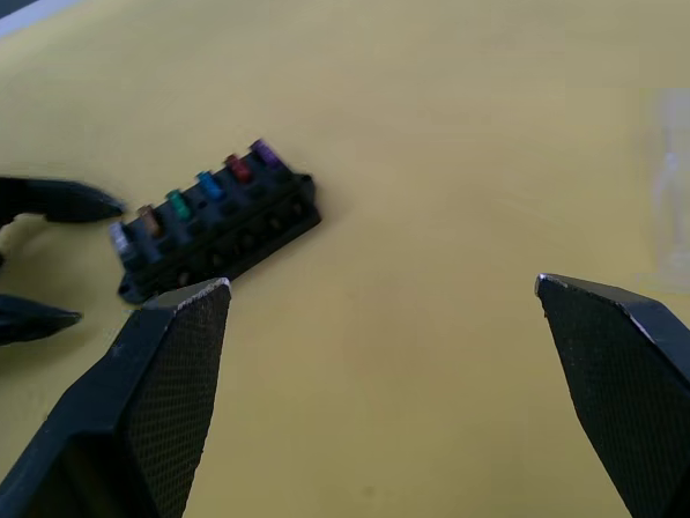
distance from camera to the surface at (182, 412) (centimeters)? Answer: Roughly 7.2 centimeters.
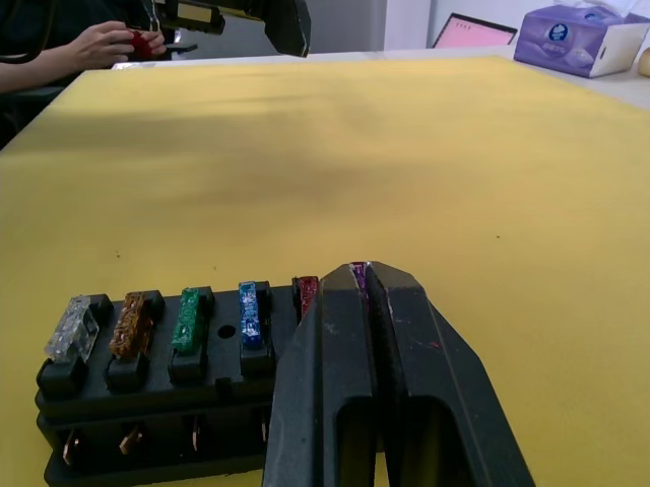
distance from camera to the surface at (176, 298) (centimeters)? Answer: Roughly 12.7 centimeters.
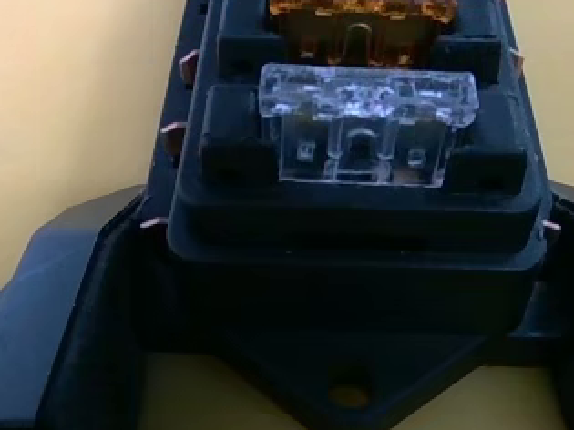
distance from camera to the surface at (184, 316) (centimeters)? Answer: Roughly 8.4 centimeters.
